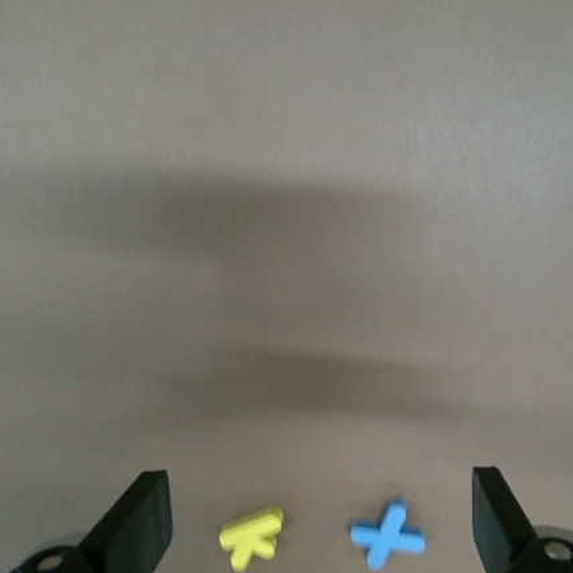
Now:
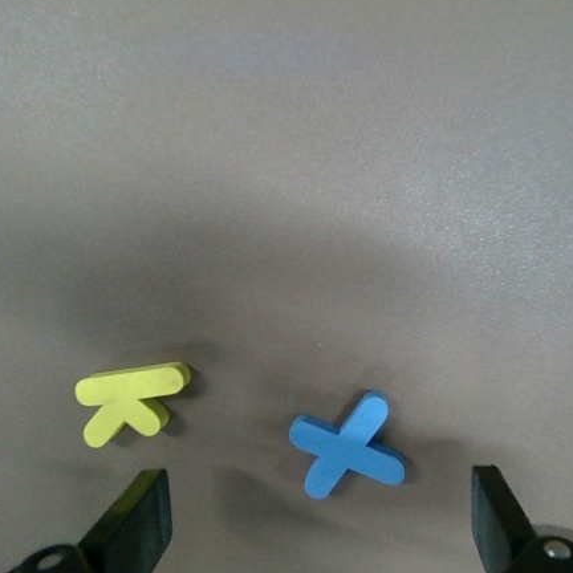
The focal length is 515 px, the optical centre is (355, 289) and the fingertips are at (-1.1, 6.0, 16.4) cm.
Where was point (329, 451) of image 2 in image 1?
[377, 542]
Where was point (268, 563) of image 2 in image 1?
out of view
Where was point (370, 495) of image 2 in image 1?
[408, 560]
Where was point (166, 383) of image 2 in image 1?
[271, 525]
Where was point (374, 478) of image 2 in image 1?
[407, 550]
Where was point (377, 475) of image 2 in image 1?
[409, 548]
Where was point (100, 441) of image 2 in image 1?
[242, 567]
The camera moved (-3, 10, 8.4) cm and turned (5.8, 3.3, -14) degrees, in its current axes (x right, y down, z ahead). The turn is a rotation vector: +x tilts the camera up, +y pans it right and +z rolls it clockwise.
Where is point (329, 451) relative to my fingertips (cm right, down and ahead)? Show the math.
In image 1: (377, 542)
Lens distortion: small
Corrected for the turn = (377, 542) rotated by (-5.8, -3.3, 14) degrees = (276, 605)
Disparity in y = 605 − 451 = 154 px
Pixels from centre = 605 − 289 = 316 px
Depth = (focal length × move down − pixels from centre × move ahead) / disparity = (515 × 10 − 316 × 8.4) / 154 = (5150 − 2654.4) / 154 = 2495.6 / 154 = 16.2 cm
Right of the camera = (x − centre x) × depth / focal length = (329 − 355) × 16.2 / 515 = -0.8 cm
Down from the camera = (y − centre y) × depth / focal length = (451 − 289) × 16.2 / 515 = 5.1 cm
From the fingertips = (right, down, depth) − fingertips = (-0.8, 5.1, 16.2) − (-1.1, 6.0, 16.4) = (0.3, -0.9, -0.2) cm
Between the fingers? yes
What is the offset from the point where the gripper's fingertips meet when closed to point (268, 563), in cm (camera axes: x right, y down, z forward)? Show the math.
In image 1: out of view, so can't triangulate
Estimated depth ≈ 17.0 cm
Right of the camera = (x − centre x) × depth / focal length = (268 − 355) × 17.0 / 515 = -2.9 cm
Down from the camera = (y − centre y) × depth / focal length = (563 − 289) × 17.0 / 515 = 9.0 cm
From the fingertips = (right, down, depth) − fingertips = (-2.9, 9.0, 17.0) − (-1.1, 6.0, 16.4) = (-1.8, 3.0, 0.6) cm
Between the fingers? no
